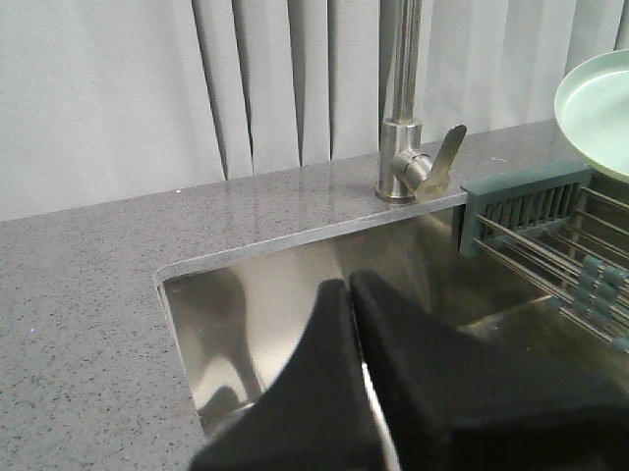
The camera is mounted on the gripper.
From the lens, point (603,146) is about 0.460 m away.
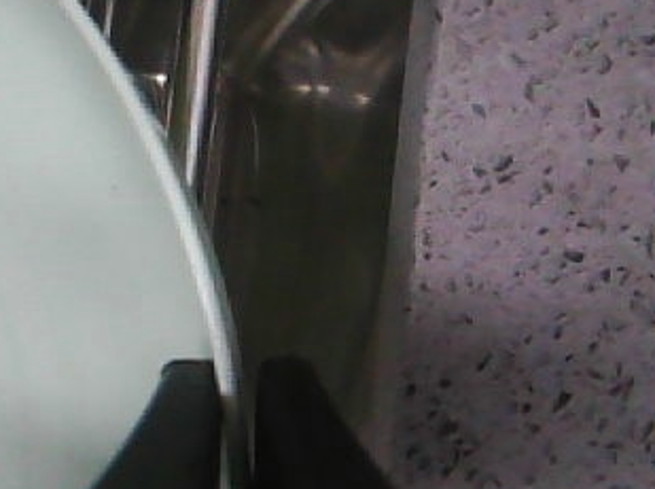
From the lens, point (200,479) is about 0.090 m away.
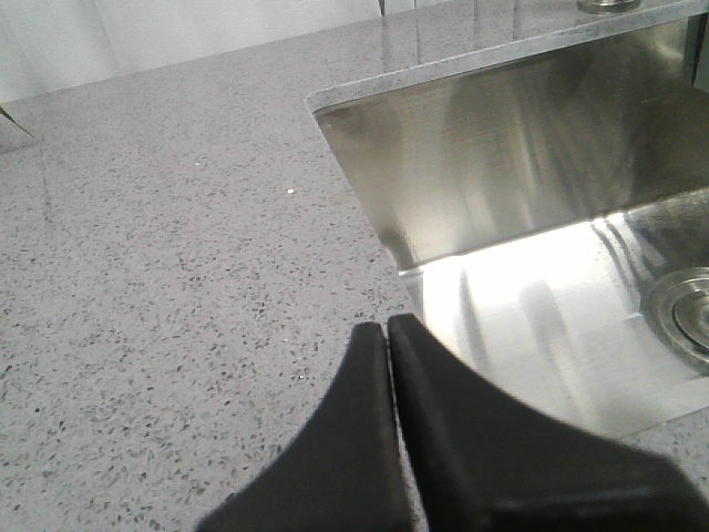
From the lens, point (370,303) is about 0.211 m away.
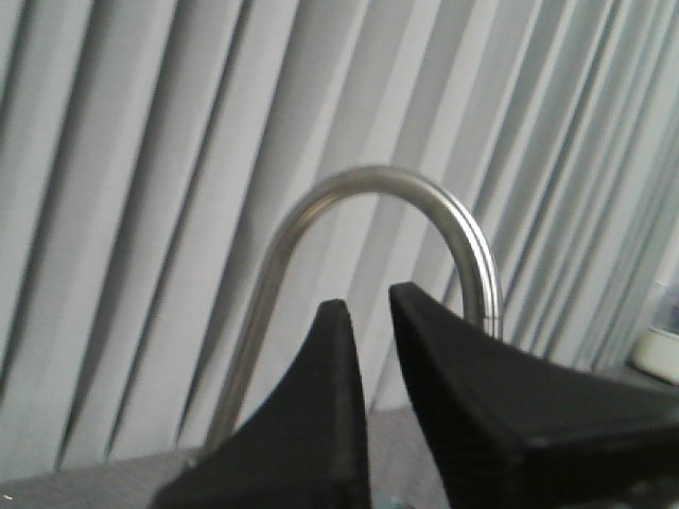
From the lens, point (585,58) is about 0.956 m away.
